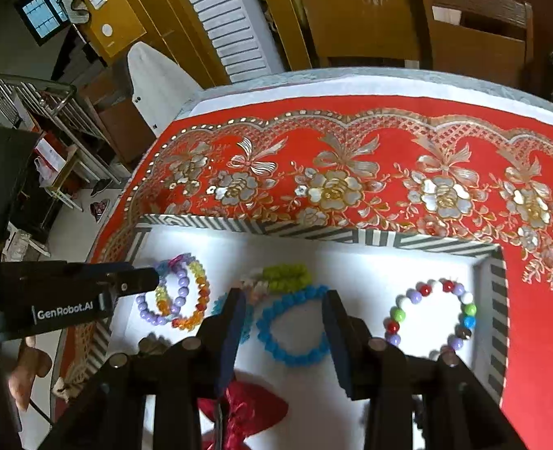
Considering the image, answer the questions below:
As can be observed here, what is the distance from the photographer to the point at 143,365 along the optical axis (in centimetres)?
6.9

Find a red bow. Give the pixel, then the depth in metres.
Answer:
[239,435], 0.129 metres

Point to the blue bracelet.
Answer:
(291, 359)

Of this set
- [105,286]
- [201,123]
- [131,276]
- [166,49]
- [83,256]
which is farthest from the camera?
[83,256]

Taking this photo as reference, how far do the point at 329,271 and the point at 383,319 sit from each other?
0.06 metres

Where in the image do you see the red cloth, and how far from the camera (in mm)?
(374, 148), 241 mm

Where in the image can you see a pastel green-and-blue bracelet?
(284, 273)

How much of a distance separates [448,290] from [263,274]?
14.5 centimetres

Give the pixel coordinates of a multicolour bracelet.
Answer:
(430, 288)

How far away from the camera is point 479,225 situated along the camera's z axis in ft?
0.54

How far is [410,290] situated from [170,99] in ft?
2.68

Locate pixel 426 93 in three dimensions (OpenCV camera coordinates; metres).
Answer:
(0.206, -0.184, 0.267)

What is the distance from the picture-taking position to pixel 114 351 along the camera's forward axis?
0.20 metres

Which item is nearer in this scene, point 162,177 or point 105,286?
point 105,286

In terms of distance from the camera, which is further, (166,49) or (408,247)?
(166,49)

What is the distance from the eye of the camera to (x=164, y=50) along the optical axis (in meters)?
0.72

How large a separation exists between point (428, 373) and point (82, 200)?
302.4 centimetres

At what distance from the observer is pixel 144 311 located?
219 millimetres

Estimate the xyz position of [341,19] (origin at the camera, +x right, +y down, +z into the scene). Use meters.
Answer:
(0.193, -0.623, 0.549)

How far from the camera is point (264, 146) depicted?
0.963 feet

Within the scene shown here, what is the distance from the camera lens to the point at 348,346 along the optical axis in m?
0.08

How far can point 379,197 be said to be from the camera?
0.690ft
